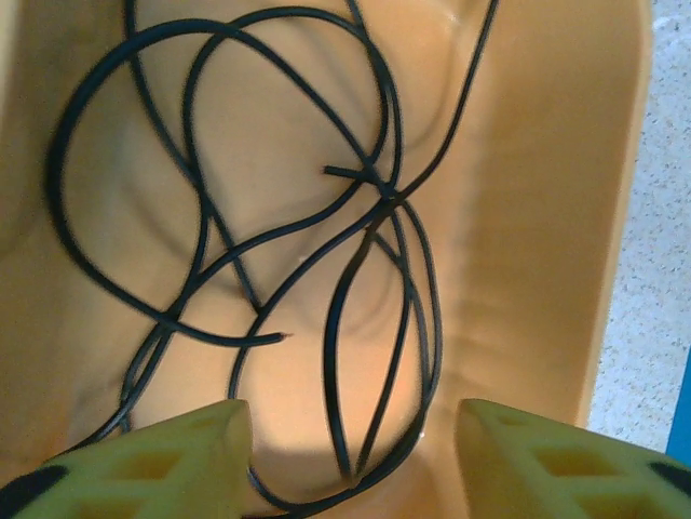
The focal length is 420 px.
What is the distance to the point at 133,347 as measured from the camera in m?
0.13

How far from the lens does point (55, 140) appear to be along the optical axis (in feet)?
0.30

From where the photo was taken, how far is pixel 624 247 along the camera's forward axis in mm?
241

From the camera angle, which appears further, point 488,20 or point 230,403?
point 488,20

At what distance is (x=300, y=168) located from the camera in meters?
0.15

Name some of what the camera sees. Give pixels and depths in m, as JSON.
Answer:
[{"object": "orange tray", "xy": [561, 216], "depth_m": 0.147}]

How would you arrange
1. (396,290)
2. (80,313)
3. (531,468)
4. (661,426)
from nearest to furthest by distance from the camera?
1. (531,468)
2. (80,313)
3. (396,290)
4. (661,426)

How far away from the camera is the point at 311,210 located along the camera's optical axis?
154 millimetres

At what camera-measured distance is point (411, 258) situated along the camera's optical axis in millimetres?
175

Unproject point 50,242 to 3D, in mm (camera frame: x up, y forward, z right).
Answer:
(5, 103, -73)

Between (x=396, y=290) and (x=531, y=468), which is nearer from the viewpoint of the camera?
(x=531, y=468)

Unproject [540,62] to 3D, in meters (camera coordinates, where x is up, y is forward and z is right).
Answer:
(0.076, 0.158, 0.073)

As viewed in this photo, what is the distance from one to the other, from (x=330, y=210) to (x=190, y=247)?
0.164 ft

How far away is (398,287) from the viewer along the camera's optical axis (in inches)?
6.84

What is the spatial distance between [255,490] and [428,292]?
10.1cm

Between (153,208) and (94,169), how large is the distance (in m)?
0.02

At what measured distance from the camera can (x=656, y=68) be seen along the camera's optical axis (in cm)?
24.0

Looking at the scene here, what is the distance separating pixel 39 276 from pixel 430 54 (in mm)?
154
